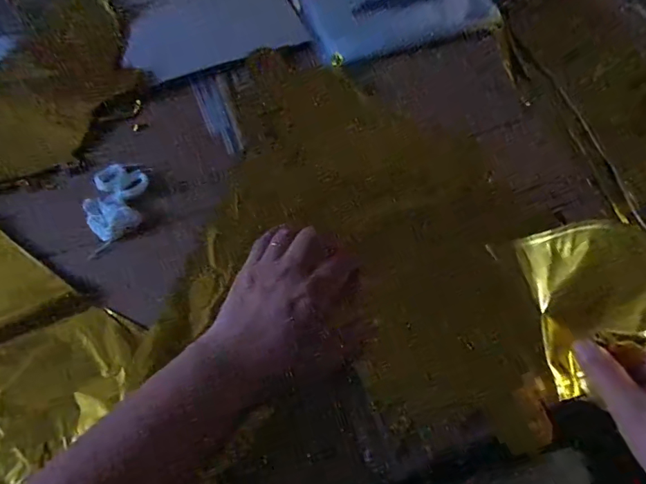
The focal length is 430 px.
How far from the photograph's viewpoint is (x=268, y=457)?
11.21 inches

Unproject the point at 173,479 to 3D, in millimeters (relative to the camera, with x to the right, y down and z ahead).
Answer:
(-88, 140, 255)

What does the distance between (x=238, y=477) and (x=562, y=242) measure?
0.28 meters

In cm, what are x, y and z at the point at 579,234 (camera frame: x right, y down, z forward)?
(18.2, -0.6, 30.6)

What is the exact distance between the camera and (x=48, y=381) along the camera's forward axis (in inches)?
13.25

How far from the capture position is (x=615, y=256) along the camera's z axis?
0.29 m

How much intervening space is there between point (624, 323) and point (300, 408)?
22.2 centimetres

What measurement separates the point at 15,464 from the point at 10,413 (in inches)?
1.45

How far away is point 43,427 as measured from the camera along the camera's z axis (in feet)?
1.03

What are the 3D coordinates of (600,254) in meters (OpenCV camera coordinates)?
(0.190, 0.008, 0.296)

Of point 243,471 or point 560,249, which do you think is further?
point 560,249

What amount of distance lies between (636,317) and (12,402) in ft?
1.44

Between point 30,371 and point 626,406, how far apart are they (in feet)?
1.37

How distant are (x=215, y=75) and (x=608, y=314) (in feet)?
1.38

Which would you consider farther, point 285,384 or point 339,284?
point 339,284

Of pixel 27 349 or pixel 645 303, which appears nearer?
pixel 645 303

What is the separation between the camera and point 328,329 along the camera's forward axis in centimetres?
33.9

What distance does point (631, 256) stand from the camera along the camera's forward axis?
28.0 centimetres

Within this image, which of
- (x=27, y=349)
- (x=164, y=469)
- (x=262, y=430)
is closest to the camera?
(x=164, y=469)

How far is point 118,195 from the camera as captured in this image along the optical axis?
0.40 metres

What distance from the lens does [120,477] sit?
24.0cm

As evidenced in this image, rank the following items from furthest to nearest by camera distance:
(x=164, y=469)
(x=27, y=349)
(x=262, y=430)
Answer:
(x=27, y=349) > (x=262, y=430) > (x=164, y=469)

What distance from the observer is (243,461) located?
27.7cm
